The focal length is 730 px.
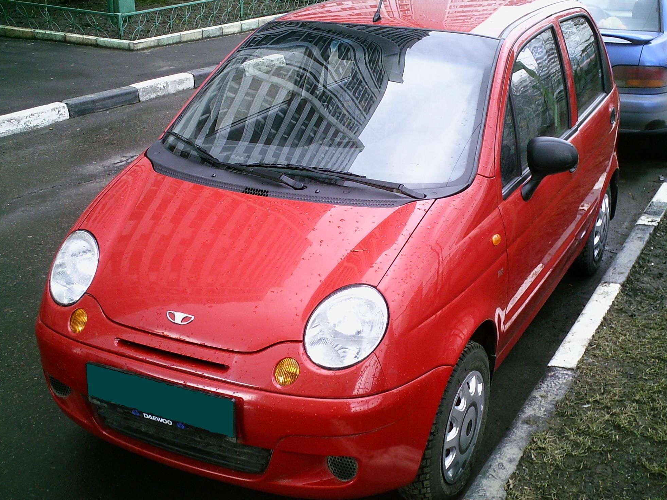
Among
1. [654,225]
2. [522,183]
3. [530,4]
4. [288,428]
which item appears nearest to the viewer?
[288,428]

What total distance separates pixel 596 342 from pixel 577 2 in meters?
1.95

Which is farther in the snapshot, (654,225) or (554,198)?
(654,225)

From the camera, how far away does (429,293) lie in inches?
87.3

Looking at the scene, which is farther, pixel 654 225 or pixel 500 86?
pixel 654 225

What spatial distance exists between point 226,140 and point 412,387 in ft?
4.52

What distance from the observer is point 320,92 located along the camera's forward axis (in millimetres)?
3007

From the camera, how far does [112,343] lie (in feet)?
7.20

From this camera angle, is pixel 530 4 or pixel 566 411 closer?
pixel 566 411

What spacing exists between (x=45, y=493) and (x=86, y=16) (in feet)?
31.5

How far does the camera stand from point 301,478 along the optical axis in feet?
6.98

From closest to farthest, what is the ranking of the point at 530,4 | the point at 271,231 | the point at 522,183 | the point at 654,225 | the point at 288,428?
the point at 288,428 < the point at 271,231 < the point at 522,183 < the point at 530,4 < the point at 654,225

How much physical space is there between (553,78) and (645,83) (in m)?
2.86

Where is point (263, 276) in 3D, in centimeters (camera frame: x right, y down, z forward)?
(-21, 8, 224)

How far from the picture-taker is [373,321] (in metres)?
2.11

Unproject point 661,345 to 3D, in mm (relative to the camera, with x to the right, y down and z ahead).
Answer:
(1541, 447, 3419)

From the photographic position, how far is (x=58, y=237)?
14.7 feet

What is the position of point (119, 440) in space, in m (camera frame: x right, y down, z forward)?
(-0.68, 0.61, 2.33)

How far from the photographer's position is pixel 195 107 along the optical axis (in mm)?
3232

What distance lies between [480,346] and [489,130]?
81 centimetres

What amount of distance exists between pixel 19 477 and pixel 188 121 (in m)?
1.56

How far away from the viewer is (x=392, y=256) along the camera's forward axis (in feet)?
7.42

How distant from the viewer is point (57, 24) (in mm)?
10572
